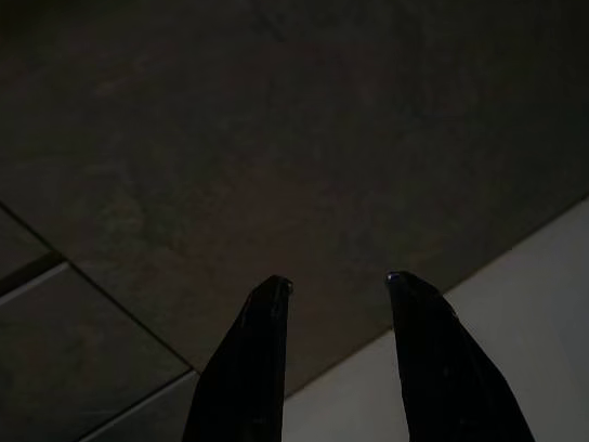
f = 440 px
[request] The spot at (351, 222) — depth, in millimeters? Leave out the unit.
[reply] 511
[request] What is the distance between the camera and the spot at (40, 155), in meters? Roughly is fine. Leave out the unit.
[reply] 0.29
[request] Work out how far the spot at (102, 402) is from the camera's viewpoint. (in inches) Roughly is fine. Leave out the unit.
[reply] 19
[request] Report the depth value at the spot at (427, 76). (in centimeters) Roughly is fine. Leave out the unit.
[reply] 41
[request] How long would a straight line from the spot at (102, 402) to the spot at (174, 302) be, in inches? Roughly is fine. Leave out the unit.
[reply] 6
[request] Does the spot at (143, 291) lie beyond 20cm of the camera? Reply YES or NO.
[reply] YES.
